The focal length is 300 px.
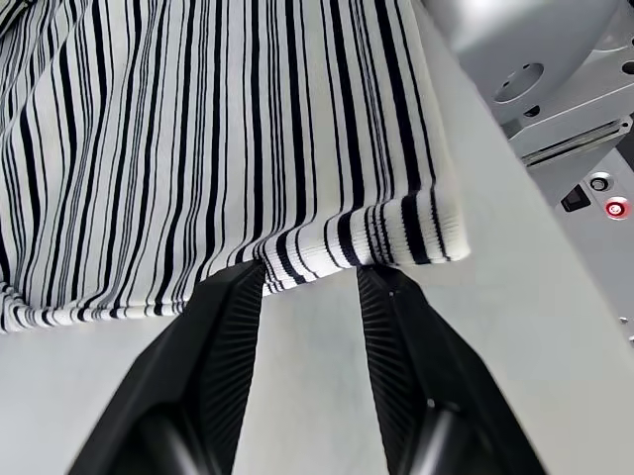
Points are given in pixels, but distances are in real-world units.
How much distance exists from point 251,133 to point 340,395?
11.5 centimetres

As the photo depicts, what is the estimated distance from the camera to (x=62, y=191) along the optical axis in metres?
0.174

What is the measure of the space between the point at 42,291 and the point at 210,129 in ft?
0.419

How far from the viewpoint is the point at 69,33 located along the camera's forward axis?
0.632 ft

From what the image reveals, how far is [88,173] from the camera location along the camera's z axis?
16.9 centimetres

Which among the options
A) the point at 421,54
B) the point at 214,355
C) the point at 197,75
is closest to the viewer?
the point at 214,355

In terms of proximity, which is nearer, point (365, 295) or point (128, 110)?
point (365, 295)

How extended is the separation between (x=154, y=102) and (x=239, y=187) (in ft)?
0.263

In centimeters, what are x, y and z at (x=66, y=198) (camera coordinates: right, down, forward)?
(-14.5, -3.2, 17.2)

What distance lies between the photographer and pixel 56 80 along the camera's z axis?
0.188 meters

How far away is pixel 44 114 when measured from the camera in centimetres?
18.7

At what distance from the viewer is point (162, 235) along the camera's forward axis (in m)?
0.143

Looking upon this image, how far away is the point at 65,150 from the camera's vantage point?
179mm

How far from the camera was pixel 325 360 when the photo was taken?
0.302 ft

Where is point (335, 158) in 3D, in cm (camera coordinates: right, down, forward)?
(0.6, -3.8, 11.8)

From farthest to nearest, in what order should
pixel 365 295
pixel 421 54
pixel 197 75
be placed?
1. pixel 197 75
2. pixel 421 54
3. pixel 365 295

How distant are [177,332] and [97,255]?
12.7 centimetres

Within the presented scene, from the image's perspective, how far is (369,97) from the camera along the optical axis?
11.6 cm

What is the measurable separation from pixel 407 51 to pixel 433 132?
38 millimetres

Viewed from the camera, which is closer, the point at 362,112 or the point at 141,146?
the point at 362,112

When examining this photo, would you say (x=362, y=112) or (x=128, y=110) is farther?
(x=128, y=110)

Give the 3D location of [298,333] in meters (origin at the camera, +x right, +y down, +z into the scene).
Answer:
(-0.007, 0.025, 0.095)

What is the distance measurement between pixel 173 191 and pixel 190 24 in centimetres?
9.5
